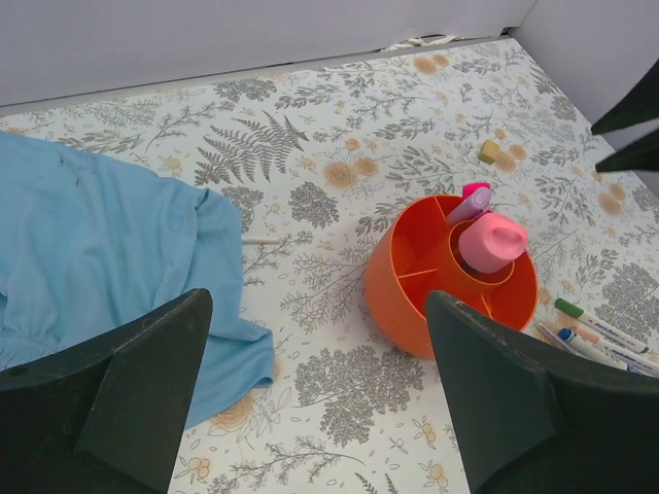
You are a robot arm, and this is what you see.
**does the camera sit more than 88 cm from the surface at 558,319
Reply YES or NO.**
NO.

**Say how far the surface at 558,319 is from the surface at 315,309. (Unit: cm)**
30.1

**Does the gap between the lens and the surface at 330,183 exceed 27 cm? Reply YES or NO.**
YES.

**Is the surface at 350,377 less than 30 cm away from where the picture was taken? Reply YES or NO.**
NO.

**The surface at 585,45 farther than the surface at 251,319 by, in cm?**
31.2

